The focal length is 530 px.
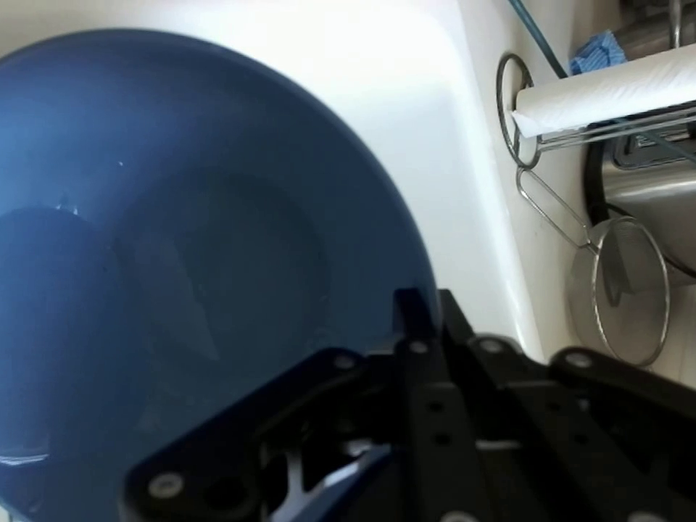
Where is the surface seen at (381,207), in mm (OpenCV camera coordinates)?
(10, -17, 166)

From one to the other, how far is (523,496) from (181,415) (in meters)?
0.152

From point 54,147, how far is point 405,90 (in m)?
0.328

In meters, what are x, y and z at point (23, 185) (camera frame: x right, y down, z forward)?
(-0.111, -0.026, 0.178)

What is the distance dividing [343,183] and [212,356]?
9.0 centimetres

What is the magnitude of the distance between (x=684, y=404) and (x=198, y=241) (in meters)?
0.161

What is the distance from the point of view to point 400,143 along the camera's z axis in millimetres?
457

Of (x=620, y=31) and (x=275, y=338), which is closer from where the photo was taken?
(x=275, y=338)

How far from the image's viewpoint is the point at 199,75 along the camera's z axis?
0.161m

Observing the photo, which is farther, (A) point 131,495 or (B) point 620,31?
(B) point 620,31

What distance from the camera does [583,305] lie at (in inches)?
26.91

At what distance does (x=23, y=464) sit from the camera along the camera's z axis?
17.6 cm

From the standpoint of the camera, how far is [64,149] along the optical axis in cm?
17.6

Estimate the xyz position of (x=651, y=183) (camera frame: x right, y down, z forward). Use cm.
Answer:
(42.4, -10.9, 76.3)

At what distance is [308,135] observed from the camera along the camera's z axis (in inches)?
6.58

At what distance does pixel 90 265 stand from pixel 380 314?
11.1 cm

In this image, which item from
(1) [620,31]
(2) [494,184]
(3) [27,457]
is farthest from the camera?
(1) [620,31]

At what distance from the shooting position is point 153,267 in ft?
0.674

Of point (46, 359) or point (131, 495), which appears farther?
point (46, 359)

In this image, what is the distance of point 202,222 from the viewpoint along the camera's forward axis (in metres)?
0.202

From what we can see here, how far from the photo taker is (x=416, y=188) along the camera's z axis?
18.83 inches

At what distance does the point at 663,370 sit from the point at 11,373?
0.840m

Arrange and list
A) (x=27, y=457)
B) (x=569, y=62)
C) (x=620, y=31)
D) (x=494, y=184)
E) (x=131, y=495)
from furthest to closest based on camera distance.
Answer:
(x=620, y=31) → (x=569, y=62) → (x=494, y=184) → (x=27, y=457) → (x=131, y=495)
